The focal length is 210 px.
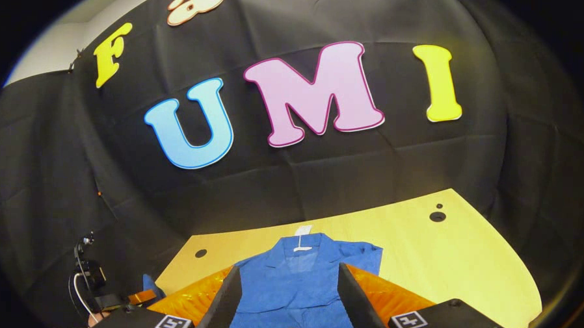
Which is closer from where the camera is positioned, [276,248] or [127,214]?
[276,248]

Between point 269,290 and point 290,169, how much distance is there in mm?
413

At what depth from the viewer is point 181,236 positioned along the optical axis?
0.828 m

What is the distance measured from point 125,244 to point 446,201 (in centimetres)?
137.8

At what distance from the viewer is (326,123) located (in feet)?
1.944

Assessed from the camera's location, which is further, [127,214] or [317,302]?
[127,214]

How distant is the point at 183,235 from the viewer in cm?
83.0

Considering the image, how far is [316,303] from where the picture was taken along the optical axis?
1.115 feet

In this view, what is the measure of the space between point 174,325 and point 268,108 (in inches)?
23.69

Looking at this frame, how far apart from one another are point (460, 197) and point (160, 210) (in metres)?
1.209

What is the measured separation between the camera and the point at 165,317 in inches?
2.15

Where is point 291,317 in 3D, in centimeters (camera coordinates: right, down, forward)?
(0.3, 34.6, 31.0)

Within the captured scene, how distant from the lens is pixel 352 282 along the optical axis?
0.350 feet

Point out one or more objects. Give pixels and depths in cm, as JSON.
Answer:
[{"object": "white tag", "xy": [302, 231], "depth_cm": 66.4}]

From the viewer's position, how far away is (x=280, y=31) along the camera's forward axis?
0.496 metres

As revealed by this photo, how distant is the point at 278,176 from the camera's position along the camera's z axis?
678 mm

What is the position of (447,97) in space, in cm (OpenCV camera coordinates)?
(49.5, -26.3, 50.0)

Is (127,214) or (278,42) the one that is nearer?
(278,42)
